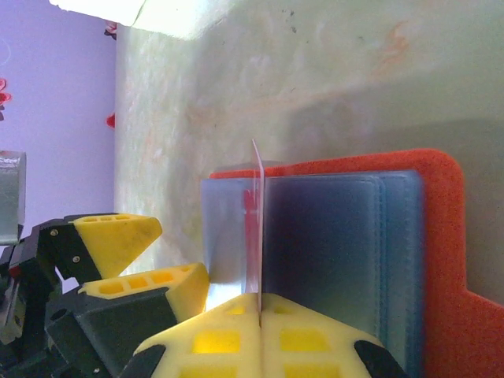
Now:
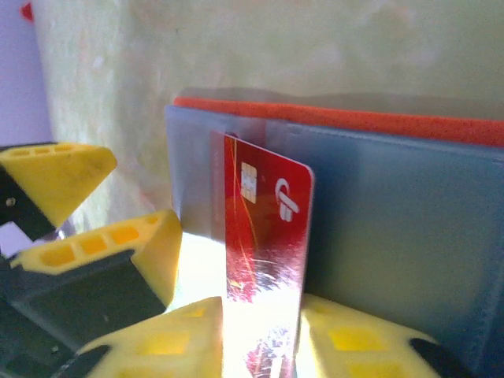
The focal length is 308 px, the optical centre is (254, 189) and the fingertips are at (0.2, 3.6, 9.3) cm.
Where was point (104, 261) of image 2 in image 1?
[145, 293]
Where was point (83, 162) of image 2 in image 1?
[136, 229]
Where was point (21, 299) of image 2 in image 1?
[83, 313]
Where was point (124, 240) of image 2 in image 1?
[161, 281]
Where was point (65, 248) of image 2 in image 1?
[117, 283]
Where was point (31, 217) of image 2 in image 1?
[88, 273]
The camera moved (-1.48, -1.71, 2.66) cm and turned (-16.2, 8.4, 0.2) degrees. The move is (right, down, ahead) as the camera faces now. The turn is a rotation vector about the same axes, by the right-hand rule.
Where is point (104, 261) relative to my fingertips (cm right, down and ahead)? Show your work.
In image 1: (145, 293)
Lens distortion: small
With the camera's turn undone = (145, 293) rotated by (16.2, -8.4, -0.2) degrees = (99, 206)
Disparity in y = 206 - 261 = -55 px
Pixels from centre = 206 - 189 = 17 px
Depth = (focal length × move down - pixels from centre × move ahead) / disparity = (308 × (-1.71) - 17 × 2.66) / (-55) = (-526.68 - 45.22) / (-55) = -571.9 / (-55) = 10.4 cm
Right of the camera = (x - centre x) × depth / focal length = (104 - 254) × 10.4 / 308 = -5.1 cm
Down from the camera = (y - centre y) × depth / focal length = (261 - 189) × 10.4 / 308 = 2.4 cm
Offset = (right, down, depth) - fingertips = (-5.1, 2.4, 10.4) - (0.2, 3.6, 9.3) = (-5.3, -1.2, 1.1) cm
Between the fingers? no
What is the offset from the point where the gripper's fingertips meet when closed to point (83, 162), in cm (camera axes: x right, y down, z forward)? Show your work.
In image 1: (136, 229)
Lens distortion: small
With the camera's turn undone = (136, 229) rotated by (16.2, -8.4, -0.2) degrees = (80, 141)
Disparity in y = 141 - 162 = -21 px
Pixels from centre = 141 - 189 = -48 px
Depth = (focal length × move down - pixels from centre × move ahead) / disparity = (308 × (-1.71) - (-48) × 2.66) / (-21) = (-526.68 - (-127.68)) / (-21) = -399 / (-21) = 19.0 cm
Right of the camera = (x - centre x) × depth / focal length = (83 - 254) × 19.0 / 308 = -10.5 cm
Down from the camera = (y - centre y) × depth / focal length = (162 - 189) × 19.0 / 308 = -1.7 cm
Offset = (right, down, depth) - fingertips = (-10.5, -1.7, 19.0) - (0.2, 3.6, 9.3) = (-10.7, -5.3, 9.7) cm
Between the fingers? no
